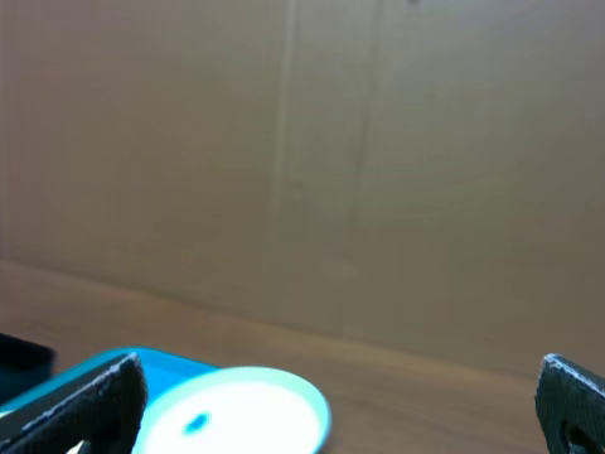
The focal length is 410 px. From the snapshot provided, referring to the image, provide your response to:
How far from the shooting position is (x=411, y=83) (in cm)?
58.0

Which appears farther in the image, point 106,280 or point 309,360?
point 106,280

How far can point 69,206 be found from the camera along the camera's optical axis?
870 mm

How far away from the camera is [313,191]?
66.1cm

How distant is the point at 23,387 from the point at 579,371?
1.717ft

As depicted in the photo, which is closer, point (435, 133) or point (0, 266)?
point (435, 133)

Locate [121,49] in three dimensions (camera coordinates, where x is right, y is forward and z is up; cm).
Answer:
(-32.5, 76.7, 32.1)

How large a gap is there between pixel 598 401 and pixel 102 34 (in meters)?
0.910

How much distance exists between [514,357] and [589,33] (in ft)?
1.483

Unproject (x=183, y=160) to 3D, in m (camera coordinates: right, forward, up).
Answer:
(-0.210, 0.749, 0.118)

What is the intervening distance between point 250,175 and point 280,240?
0.393ft

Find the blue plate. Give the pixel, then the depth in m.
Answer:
(236, 410), 0.457 m

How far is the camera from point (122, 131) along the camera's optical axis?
79.2cm

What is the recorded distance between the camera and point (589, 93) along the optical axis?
49.5 centimetres

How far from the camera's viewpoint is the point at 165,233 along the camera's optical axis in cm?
78.5

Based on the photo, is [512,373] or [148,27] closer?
[512,373]

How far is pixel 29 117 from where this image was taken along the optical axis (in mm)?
880

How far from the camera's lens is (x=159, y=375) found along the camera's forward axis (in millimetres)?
535
